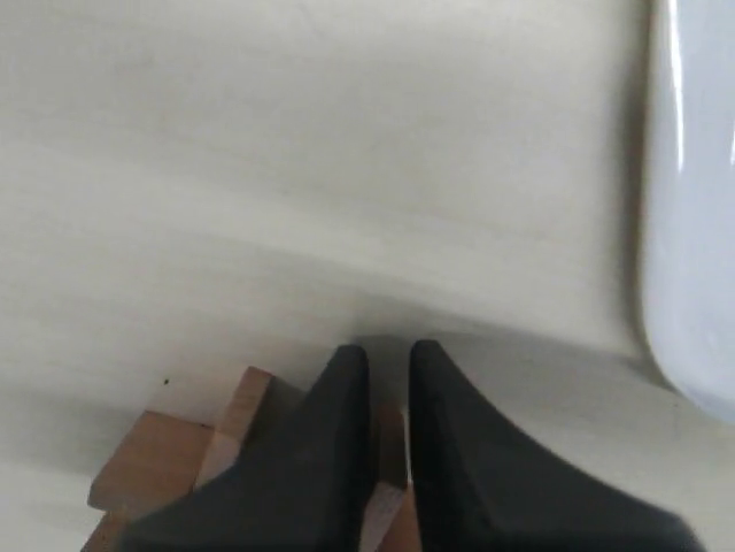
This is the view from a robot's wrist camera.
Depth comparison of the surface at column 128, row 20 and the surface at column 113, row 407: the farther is the surface at column 113, row 407.
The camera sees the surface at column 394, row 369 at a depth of 5.0 inches.
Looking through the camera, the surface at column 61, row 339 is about 5.0 inches away.
